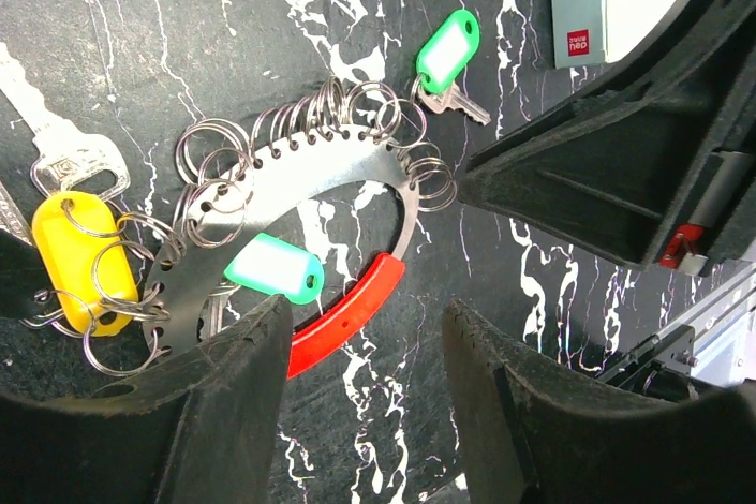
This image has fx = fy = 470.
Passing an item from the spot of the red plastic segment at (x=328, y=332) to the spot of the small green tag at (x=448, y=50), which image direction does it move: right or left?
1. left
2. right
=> 2
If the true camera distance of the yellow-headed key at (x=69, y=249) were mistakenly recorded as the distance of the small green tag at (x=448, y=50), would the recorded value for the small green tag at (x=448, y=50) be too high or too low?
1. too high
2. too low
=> 2
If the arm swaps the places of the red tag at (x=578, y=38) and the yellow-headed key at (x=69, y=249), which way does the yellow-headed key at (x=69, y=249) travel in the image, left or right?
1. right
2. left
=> 1
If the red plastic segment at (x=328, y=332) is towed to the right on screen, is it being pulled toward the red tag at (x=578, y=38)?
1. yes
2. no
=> 1
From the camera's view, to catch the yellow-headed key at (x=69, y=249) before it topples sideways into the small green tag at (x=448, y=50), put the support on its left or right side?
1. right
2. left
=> 1
